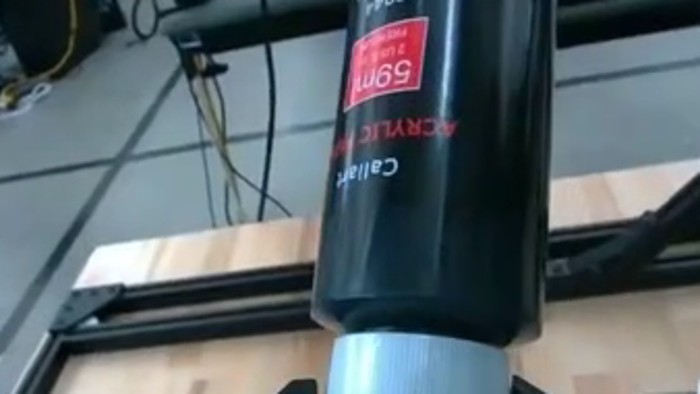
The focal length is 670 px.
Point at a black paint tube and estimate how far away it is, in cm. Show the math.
Position in the image: (435, 200)
Opposite edges: (325, 198), (545, 211)
Apparent size = √((545 − 325)² + (211 − 198)²) = 220 px
True size ≈ 3.4 cm
Depth = focal length × true size ÷ apparent size = 670 × 3.4 ÷ 220 = 10.4 cm
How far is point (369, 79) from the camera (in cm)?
10.7
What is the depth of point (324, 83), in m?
3.264
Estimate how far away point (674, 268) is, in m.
0.539
